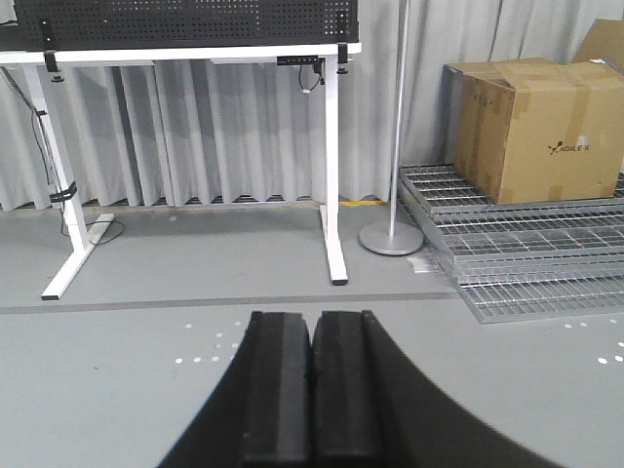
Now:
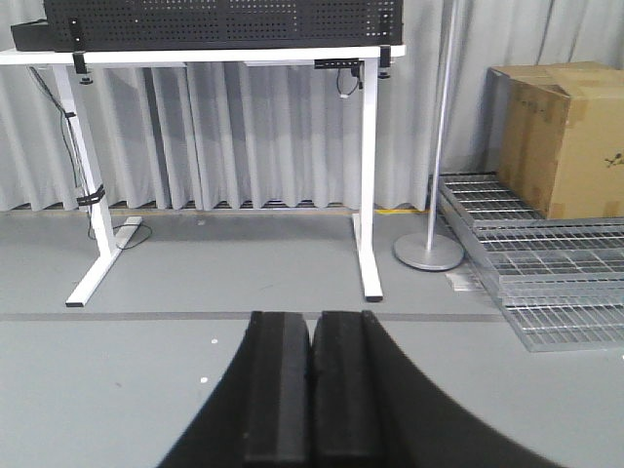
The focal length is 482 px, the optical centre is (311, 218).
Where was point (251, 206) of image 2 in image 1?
[221, 201]
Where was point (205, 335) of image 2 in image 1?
[179, 321]
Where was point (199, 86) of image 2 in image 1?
[167, 84]
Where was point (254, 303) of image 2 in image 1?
[228, 291]
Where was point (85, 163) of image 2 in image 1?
[57, 160]
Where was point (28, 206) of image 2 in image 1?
[1, 206]
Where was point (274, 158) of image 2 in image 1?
[243, 154]
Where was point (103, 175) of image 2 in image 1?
[75, 173]
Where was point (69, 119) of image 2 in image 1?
[40, 117]
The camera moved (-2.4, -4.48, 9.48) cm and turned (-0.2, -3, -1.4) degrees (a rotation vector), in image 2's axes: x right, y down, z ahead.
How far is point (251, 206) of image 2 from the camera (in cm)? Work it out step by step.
In image 1: (221, 201)
Lens distortion: small
Corrected for the turn = (221, 201) rotated by (0.2, 3, 1.4) degrees = (247, 198)
Parallax in y = 198 - 206 = -8 px, too small to triangulate
Estimated depth ≈ 237.0 cm
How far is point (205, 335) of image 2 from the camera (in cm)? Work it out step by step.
In image 1: (179, 321)
Lens distortion: small
Corrected for the turn = (179, 321) rotated by (0.2, 3, 1.4) degrees = (203, 315)
Parallax in y = 315 - 335 = -20 px
Pixels from centre = 315 - 218 = 97 px
Depth = (focal length × move down - pixels from centre × move ahead) / parallax = (482 × (-4.48) - 97 × 9.48) / (-20) = (-2159.36 - 919.56) / (-20) = -3078.92 / (-20) = 153.9 cm
